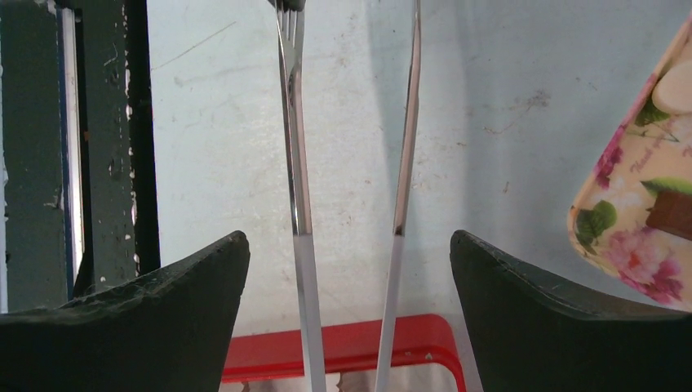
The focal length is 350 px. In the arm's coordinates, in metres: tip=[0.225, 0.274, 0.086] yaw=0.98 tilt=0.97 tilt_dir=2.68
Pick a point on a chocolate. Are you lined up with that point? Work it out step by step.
Chocolate: pixel (669, 218)
Going straight down, the gripper lands at: (373, 232)
Error right in the picture: about 0.163 m
Error up in the picture: about 0.007 m
Picture right, in the arm's axes = (cos(yaw), sin(yaw)) = (cos(0.98), sin(0.98)) = (0.557, 0.830)
Picture up, in the arm's axes = (-sin(yaw), cos(yaw)) = (-0.830, 0.557)
Move = error right * picture right + error up * picture up = 0.163 * (0.557, 0.830) + 0.007 * (-0.830, 0.557) = (0.085, 0.139) m
Target = tip + move = (0.225, 0.274) + (0.085, 0.139) = (0.310, 0.413) m
Distance to move = sqrt(0.085^2 + 0.139^2) = 0.163 m
Lined up (within 0.02 m)? 0.163 >= 0.02, so no
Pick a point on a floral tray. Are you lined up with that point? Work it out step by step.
Floral tray: pixel (642, 167)
Going straight down, the gripper lands at: (373, 232)
Error right in the picture: about 0.155 m
Error up in the picture: about 0.035 m
Picture right, in the arm's axes = (cos(yaw), sin(yaw)) = (cos(0.98), sin(0.98)) = (0.557, 0.830)
Picture up, in the arm's axes = (-sin(yaw), cos(yaw)) = (-0.830, 0.557)
Move = error right * picture right + error up * picture up = 0.155 * (0.557, 0.830) + 0.035 * (-0.830, 0.557) = (0.057, 0.148) m
Target = tip + move = (0.225, 0.274) + (0.057, 0.148) = (0.282, 0.422) m
Distance to move = sqrt(0.057^2 + 0.148^2) = 0.159 m
Lined up (within 0.02 m)? 0.159 >= 0.02, so no
